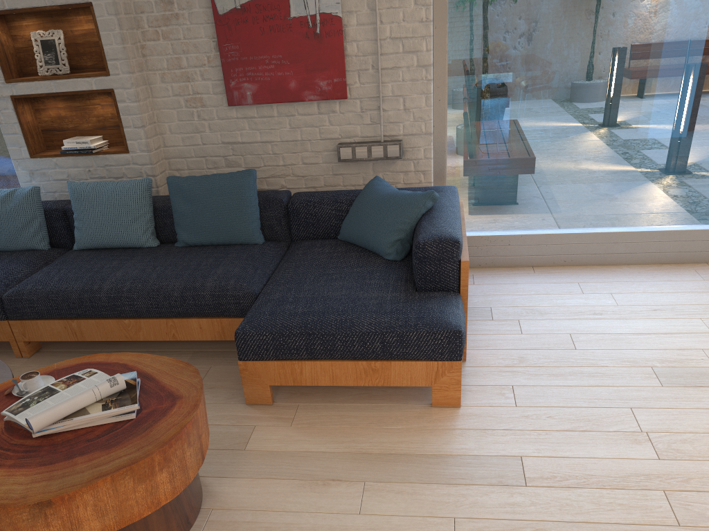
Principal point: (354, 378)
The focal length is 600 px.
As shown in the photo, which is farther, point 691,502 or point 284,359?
point 284,359

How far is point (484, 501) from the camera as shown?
2.18 m

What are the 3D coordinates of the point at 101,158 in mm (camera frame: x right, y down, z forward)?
(-1614, -1400, 3849)

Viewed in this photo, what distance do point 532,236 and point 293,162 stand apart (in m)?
1.64

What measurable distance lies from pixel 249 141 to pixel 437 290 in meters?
1.81

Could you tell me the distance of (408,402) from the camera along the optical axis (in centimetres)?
277

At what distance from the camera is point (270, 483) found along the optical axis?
2344 millimetres

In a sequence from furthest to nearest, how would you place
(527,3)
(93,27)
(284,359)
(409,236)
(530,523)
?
1. (93,27)
2. (527,3)
3. (409,236)
4. (284,359)
5. (530,523)

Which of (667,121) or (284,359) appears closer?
(284,359)

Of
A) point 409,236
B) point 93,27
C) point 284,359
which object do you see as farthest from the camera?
point 93,27

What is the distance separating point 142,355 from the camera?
7.81 ft

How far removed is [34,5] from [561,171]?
10.7 feet

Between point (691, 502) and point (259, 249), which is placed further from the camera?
point (259, 249)

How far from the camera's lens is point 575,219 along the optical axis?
3.94m

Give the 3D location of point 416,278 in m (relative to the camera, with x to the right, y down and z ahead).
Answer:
(0.30, -0.48, 2.88)

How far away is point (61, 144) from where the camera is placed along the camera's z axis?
4.01 m

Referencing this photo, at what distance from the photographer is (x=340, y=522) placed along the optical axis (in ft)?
7.01

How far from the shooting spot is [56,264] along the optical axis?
349cm

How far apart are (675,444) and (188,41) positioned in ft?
11.2

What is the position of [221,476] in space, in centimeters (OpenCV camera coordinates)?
(-53, 39, 240)

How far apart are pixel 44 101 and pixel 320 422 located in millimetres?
2954

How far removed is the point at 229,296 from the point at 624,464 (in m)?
1.97

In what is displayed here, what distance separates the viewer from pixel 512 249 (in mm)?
4034
